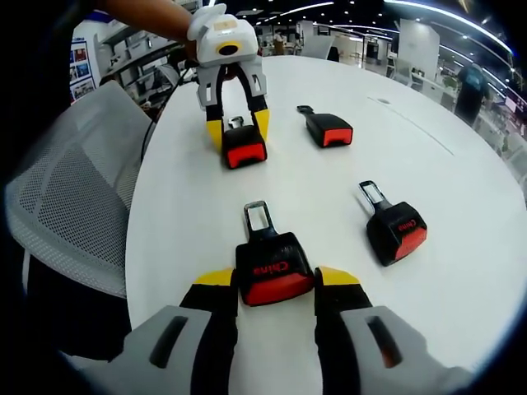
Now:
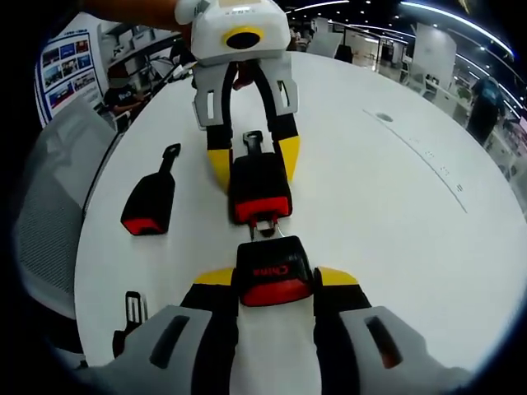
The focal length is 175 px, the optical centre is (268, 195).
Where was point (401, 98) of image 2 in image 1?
[391, 89]
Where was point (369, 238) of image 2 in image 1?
[396, 157]
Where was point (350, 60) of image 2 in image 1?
[337, 60]
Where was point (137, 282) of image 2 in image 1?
[245, 200]
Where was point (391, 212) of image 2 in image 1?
[403, 148]
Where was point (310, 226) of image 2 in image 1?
[363, 151]
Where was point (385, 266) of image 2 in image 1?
[411, 170]
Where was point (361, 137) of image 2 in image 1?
[371, 112]
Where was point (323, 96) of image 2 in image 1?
[334, 89]
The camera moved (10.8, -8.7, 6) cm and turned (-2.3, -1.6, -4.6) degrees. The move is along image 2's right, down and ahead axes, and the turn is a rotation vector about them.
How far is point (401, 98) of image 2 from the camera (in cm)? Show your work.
Match in image 1: (391, 89)
Lens distortion: too large to triangulate
Depth by eye ≈ 41.8 cm
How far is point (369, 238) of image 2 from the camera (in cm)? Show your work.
Match in image 1: (396, 157)
Lens distortion: too large to triangulate
Depth by eye ≈ 13.7 cm
